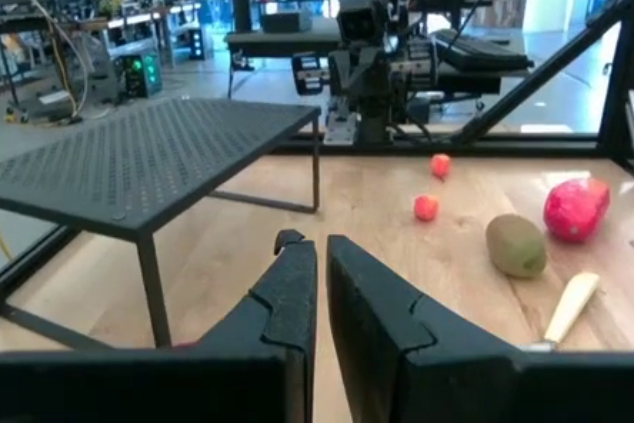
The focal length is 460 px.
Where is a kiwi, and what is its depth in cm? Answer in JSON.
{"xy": [516, 243], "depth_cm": 43.9}
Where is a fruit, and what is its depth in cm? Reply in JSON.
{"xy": [576, 206], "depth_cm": 48.8}
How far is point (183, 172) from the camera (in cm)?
38.5
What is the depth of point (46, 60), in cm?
471.2
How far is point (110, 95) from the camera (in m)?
4.90
